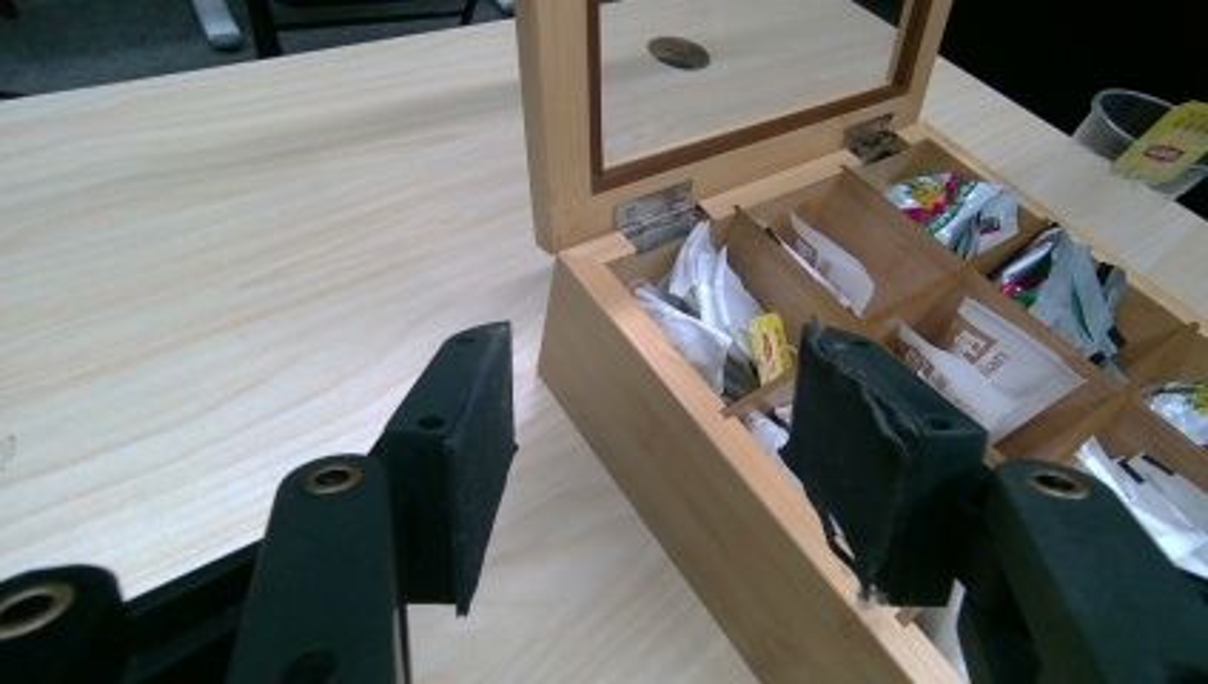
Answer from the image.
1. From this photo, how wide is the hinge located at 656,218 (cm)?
~1.8 cm
